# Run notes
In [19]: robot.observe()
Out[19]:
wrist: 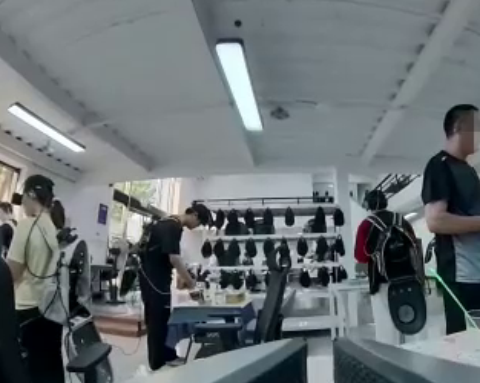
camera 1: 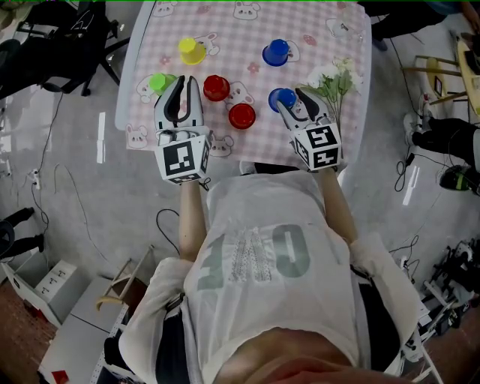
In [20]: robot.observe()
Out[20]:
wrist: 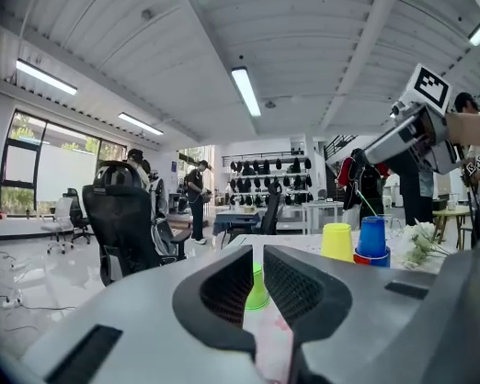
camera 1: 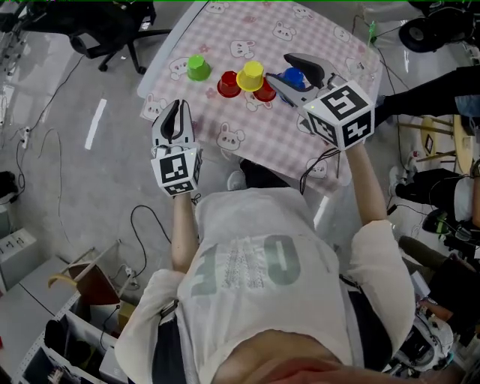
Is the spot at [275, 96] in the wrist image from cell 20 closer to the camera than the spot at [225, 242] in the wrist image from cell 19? yes
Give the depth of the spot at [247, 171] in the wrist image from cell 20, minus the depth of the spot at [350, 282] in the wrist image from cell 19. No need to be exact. 0.9 metres
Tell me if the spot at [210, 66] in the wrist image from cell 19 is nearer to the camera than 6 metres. yes
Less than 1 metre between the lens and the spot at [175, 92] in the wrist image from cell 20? no
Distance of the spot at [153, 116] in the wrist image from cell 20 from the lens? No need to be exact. 2.6 metres
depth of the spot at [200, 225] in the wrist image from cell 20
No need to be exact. 3.0 metres
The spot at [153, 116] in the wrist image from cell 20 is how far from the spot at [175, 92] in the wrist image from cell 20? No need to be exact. 0.9 metres
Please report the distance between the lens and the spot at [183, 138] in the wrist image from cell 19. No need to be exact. 3.6 metres
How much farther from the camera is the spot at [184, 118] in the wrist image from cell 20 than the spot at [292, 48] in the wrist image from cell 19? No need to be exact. 1.2 metres
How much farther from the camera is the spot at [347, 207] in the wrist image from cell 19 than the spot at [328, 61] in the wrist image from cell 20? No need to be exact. 2.2 metres
